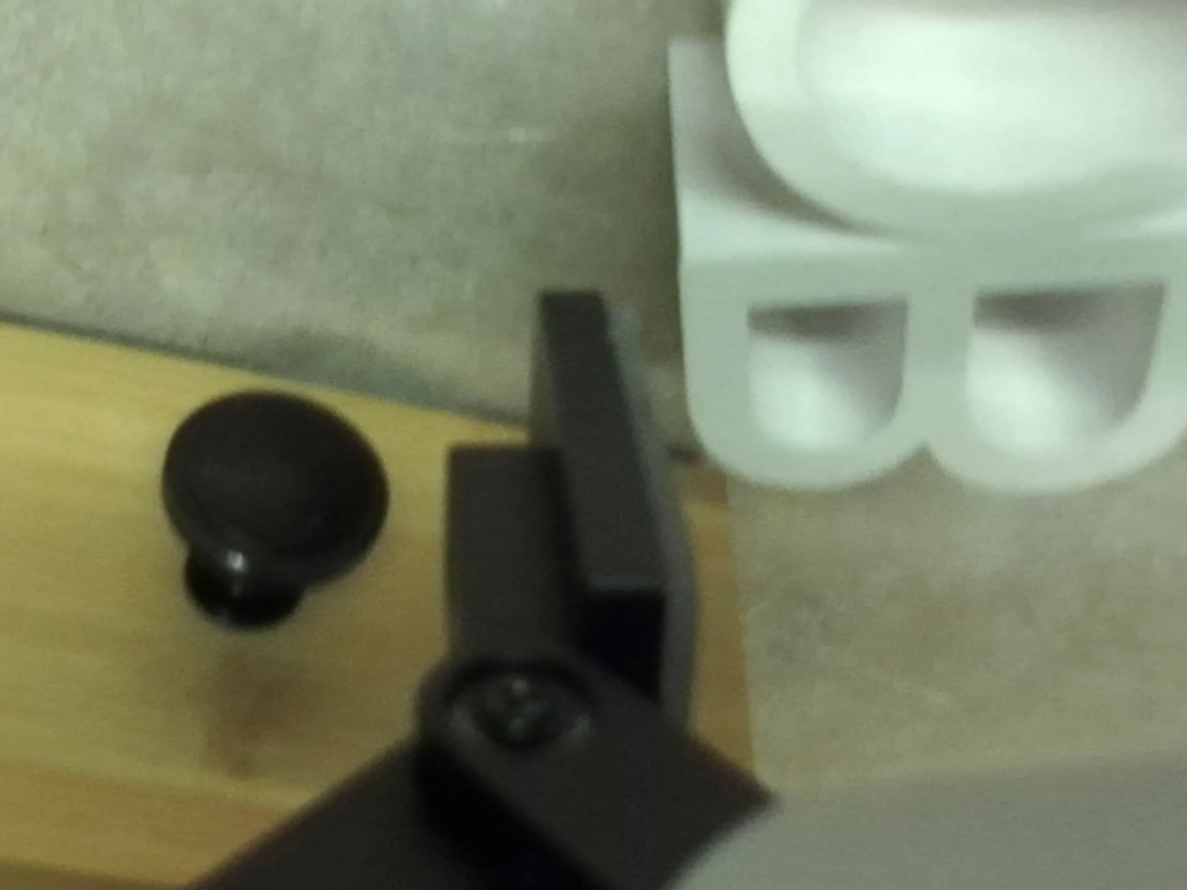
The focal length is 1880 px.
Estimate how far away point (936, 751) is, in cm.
37.5
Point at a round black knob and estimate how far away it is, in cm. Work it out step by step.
Location: (272, 471)
Endpoints: (197, 409), (325, 582)
Apparent size = sqrt((325 - 197)^2 + (582 - 409)^2) = 215 px
True size ≈ 3.0 cm
Distance from the camera = focal length * true size / apparent size = 1880 * 3.0 / 215 = 26.2 cm
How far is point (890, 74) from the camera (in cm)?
21.7
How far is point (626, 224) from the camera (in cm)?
27.3
